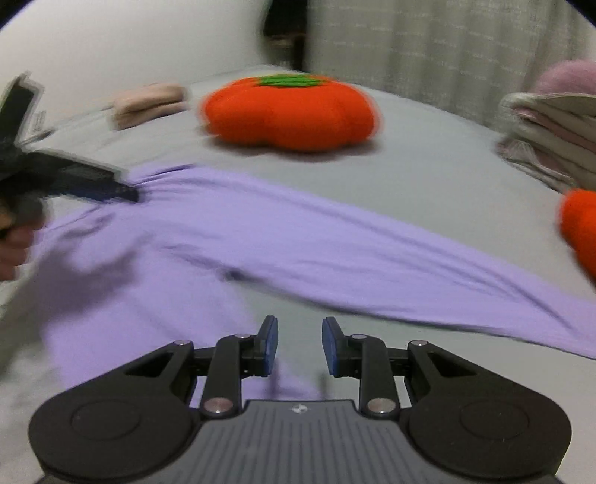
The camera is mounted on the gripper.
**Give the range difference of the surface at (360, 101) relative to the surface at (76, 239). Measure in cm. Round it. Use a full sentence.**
Seen from the camera, the surface at (360, 101) lies further off than the surface at (76, 239) by about 20 cm.

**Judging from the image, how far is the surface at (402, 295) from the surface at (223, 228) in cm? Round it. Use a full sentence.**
The 3D distance between the surface at (402, 295) and the surface at (223, 228) comes to 19 cm.

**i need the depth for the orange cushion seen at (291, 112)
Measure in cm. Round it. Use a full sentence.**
From the lens, the orange cushion seen at (291, 112) is about 40 cm away.

